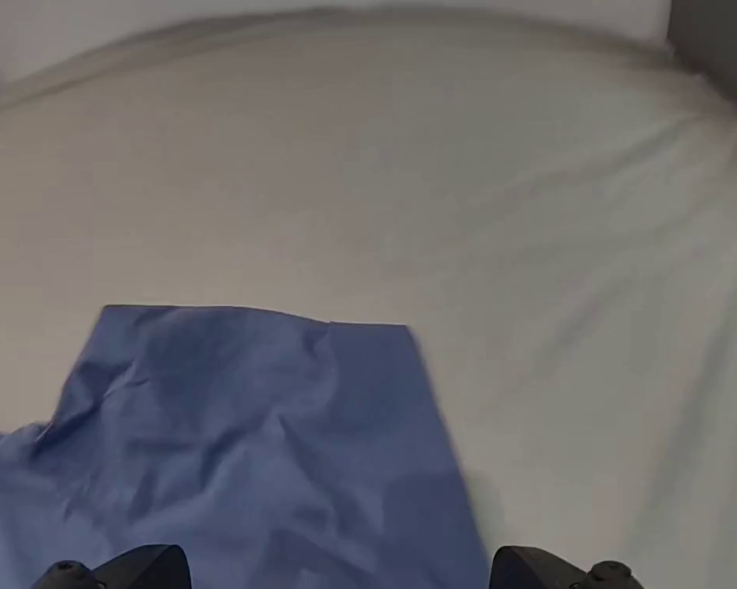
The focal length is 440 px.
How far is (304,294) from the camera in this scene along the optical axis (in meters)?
0.271

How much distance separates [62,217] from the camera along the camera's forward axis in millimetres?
367

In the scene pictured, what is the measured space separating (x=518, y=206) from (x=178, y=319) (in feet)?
0.844

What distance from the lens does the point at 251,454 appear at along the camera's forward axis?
7.58 inches

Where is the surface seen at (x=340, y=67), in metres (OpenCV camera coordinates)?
(-0.036, -0.327, 0.587)

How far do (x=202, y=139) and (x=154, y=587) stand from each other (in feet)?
1.500

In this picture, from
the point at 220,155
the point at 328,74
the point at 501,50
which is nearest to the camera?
the point at 220,155

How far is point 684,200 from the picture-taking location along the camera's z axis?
0.349 metres

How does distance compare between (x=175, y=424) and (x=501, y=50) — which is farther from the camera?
(x=501, y=50)

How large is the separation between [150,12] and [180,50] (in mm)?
392

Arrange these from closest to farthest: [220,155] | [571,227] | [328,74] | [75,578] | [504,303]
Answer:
[75,578] → [504,303] → [571,227] → [220,155] → [328,74]

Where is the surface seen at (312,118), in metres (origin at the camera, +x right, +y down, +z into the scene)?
(-0.058, -0.193, 0.459)

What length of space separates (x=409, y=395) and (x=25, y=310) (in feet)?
0.981

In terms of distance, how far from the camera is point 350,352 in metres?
0.229

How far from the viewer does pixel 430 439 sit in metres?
0.198

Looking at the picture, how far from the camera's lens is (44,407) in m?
0.216

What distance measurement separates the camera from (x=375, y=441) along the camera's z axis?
198mm

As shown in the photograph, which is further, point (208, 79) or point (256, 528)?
point (208, 79)

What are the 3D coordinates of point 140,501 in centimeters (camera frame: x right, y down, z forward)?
(-10.7, 9.4, 17.3)

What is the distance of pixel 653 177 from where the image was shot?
14.76 inches

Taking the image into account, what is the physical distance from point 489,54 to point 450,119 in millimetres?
283

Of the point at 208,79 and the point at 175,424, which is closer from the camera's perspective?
the point at 175,424

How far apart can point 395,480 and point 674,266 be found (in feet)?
0.866
